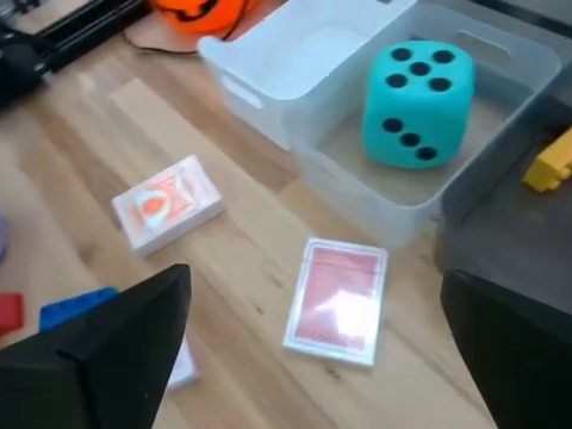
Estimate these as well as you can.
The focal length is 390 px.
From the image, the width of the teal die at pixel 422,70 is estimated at 0.079 m.
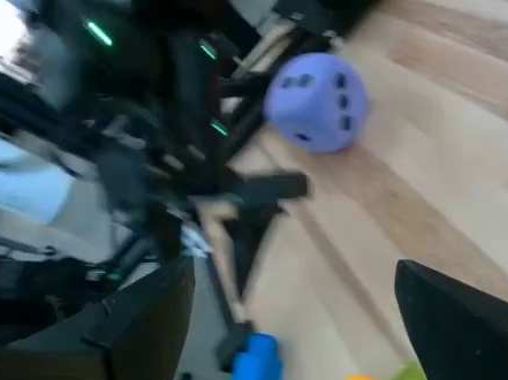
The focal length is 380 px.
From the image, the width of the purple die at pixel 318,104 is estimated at 0.106 m.
